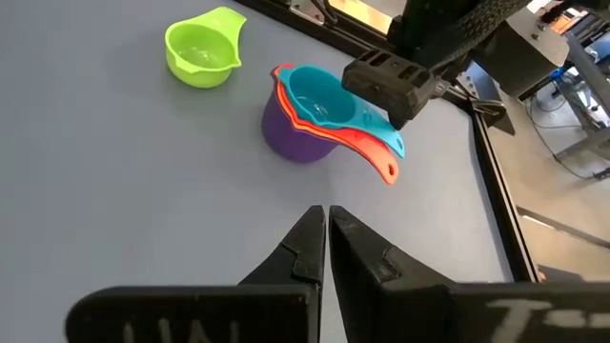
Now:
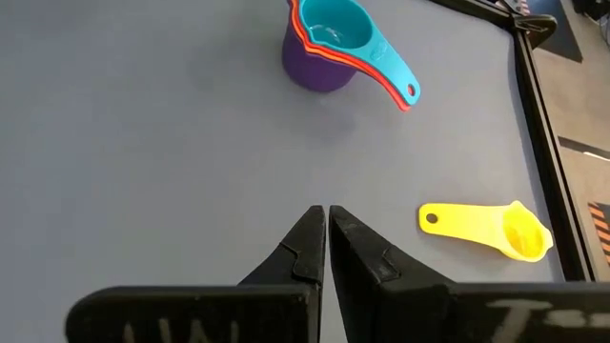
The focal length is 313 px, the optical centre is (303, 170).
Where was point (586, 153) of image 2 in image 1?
[525, 217]
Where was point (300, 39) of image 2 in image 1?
[288, 115]
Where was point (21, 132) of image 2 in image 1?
out of view
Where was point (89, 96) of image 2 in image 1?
[41, 157]
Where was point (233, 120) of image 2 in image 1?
[208, 190]
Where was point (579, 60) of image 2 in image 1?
[513, 133]
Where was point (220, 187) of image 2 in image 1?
[188, 268]
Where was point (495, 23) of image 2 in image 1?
[455, 104]
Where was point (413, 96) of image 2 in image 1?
[392, 175]
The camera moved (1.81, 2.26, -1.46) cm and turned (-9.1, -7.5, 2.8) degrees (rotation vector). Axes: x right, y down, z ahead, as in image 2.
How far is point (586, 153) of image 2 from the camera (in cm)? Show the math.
Same point in image 1: (525, 217)
Lens distortion: small
Corrected for the turn = (525, 217) rotated by (9.1, 7.5, -2.8) degrees = (592, 156)
Shift in x = 592 − 586 = 6 px, too small to triangulate
Depth by eye ≈ 180.2 cm
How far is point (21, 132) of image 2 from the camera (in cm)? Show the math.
Same point in image 1: out of view, so can't triangulate
Depth by eye ≈ 22.0 cm
